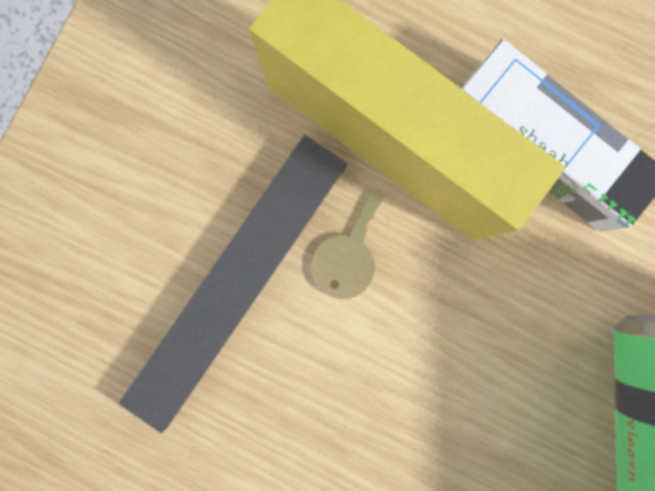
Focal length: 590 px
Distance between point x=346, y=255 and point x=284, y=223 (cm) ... 3cm
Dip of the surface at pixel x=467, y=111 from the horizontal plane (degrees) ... 0 deg
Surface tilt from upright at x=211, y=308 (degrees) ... 90 deg
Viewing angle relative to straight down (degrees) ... 3 deg
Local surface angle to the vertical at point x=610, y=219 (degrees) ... 1 deg
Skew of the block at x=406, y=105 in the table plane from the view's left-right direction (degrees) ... 37 deg
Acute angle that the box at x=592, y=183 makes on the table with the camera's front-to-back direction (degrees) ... 55 deg
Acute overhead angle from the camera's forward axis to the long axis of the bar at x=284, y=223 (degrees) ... 30 deg
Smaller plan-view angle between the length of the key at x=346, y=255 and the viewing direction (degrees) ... 3 deg
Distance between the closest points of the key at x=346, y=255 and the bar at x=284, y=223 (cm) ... 1cm
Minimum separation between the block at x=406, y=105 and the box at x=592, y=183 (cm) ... 1cm
